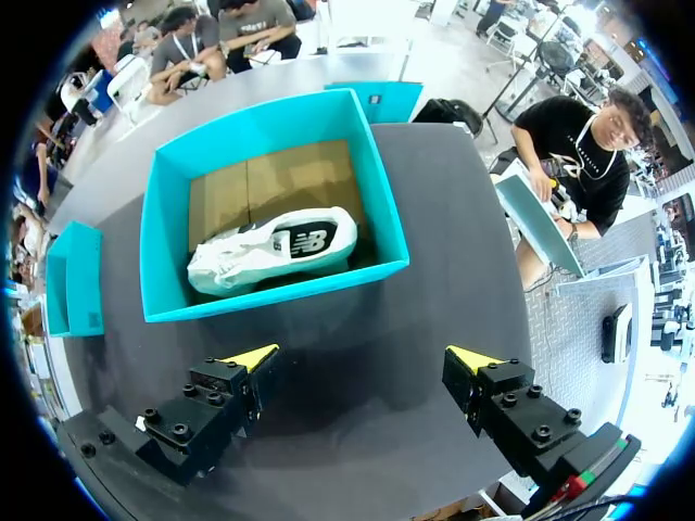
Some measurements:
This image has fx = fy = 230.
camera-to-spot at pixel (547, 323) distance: 1266 mm
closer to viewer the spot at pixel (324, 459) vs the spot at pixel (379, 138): The spot at pixel (324, 459)
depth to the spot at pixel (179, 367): 320 mm
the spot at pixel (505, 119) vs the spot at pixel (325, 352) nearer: The spot at pixel (325, 352)
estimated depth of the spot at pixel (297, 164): 398 mm
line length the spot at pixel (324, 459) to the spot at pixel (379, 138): 676 mm
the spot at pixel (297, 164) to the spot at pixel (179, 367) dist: 480 mm
